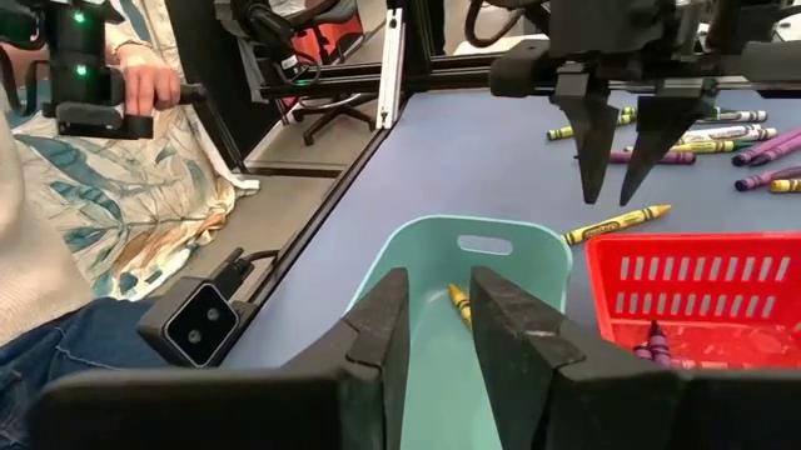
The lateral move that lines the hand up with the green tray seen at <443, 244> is 17 mm right.
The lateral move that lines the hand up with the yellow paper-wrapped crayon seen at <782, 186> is 258 mm right.
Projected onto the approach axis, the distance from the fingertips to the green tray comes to 145 mm.
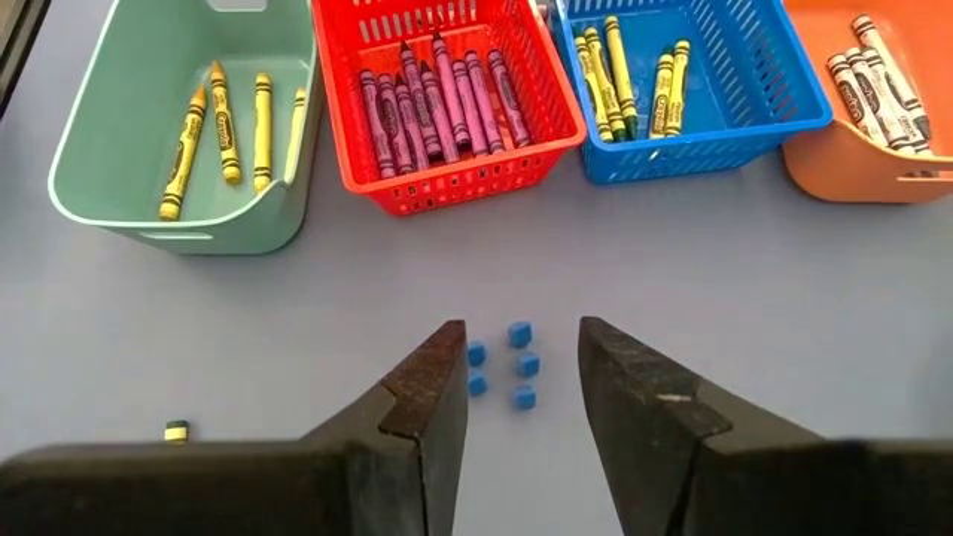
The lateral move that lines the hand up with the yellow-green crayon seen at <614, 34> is 75 mm right.
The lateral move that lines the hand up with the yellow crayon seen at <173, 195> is 178 mm left.
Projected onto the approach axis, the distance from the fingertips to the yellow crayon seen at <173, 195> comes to 168 mm.
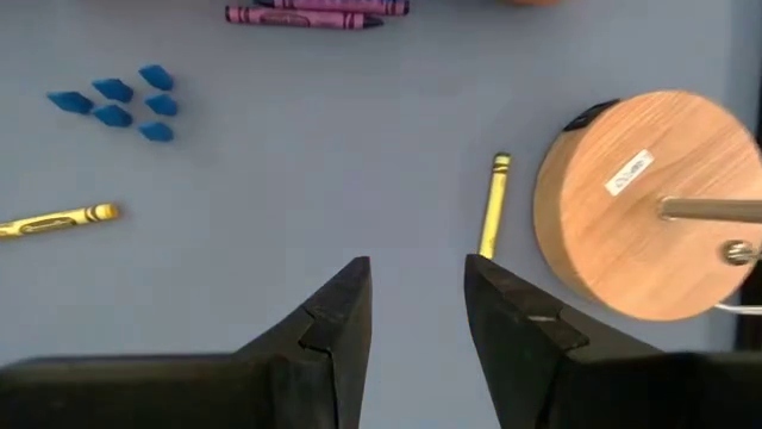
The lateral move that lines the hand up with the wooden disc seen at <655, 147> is 152 mm right.
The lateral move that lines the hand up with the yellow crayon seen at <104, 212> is 166 mm left.
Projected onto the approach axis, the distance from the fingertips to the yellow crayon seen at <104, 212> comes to 106 mm.
